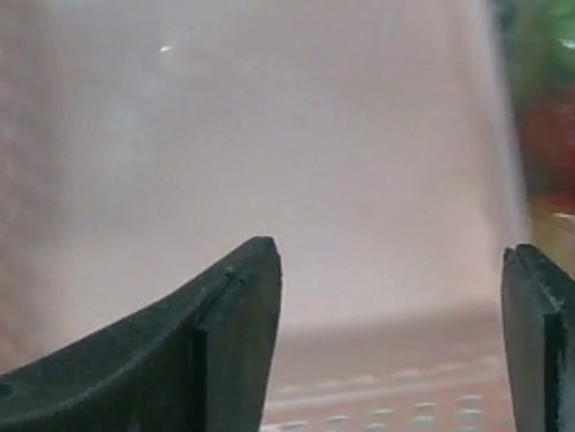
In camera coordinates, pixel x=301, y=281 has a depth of 282 millimetres.
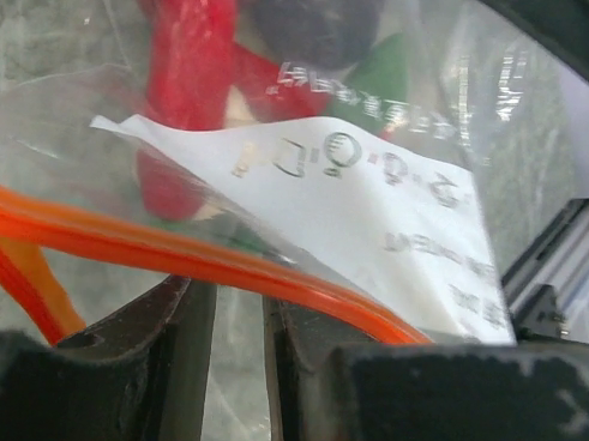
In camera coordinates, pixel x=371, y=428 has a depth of 34 millimetres.
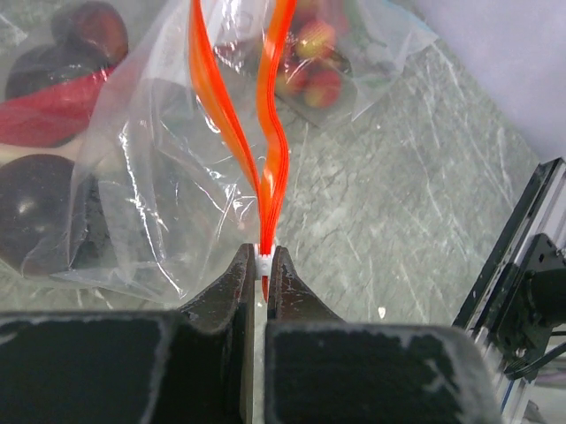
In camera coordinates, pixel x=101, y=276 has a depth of 252 millimetres.
